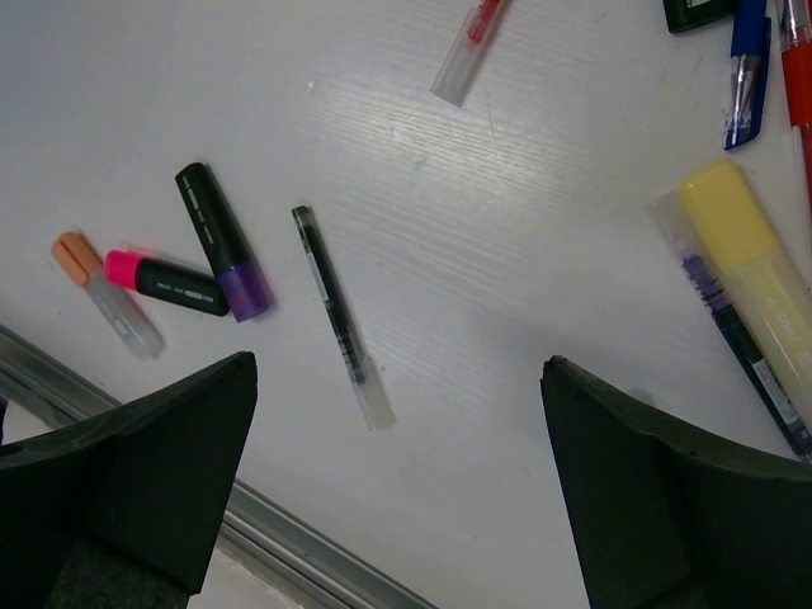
Distance from the claw tips to the red pen at pixel (463, 60) is estimated at 7 in.
In this image, the orange highlighter at pixel (74, 254) sits on the gripper's left.
Measured from the camera, the orange highlighter at pixel (74, 254) is 15 in away.
